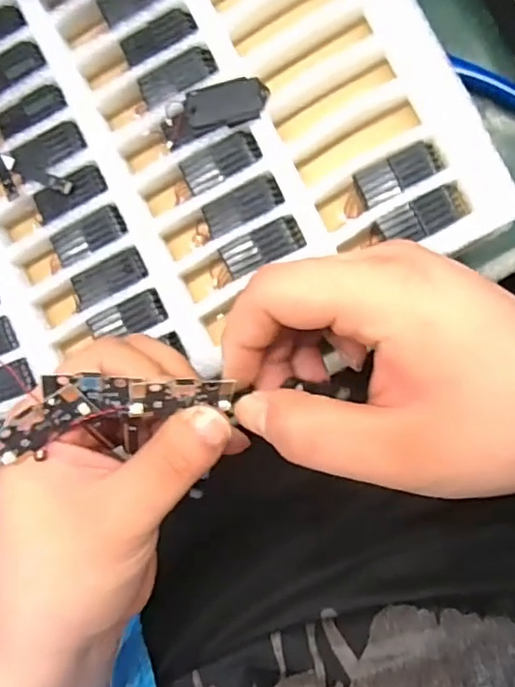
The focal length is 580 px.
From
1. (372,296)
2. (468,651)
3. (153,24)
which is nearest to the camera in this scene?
(372,296)

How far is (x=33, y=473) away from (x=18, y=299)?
0.123 meters

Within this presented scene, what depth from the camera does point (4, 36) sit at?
0.297 meters

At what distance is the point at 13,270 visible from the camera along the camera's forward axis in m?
0.305

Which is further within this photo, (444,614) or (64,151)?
(64,151)

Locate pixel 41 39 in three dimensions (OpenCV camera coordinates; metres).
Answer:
(-0.115, -0.162, 0.296)

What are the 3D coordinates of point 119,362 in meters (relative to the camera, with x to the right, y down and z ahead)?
(-0.052, 0.006, 0.217)

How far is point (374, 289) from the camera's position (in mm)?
177

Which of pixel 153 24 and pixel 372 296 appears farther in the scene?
pixel 153 24

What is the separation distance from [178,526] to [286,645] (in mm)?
128

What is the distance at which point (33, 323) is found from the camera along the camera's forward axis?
301 mm

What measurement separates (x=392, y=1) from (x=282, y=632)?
0.309 metres

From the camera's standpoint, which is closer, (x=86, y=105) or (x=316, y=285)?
(x=316, y=285)

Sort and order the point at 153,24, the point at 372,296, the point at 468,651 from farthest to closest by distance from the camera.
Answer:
the point at 153,24
the point at 468,651
the point at 372,296

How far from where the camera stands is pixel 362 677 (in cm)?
26.6

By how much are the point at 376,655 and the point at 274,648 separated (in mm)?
48

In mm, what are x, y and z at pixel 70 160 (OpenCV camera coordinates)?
(-98, -97, 296)

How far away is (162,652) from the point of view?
328 mm

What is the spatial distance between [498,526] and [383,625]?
87 millimetres

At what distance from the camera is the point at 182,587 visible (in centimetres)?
36.4

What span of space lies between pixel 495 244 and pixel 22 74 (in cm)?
29.1

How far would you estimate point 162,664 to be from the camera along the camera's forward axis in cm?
32.0

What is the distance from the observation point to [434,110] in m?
0.275
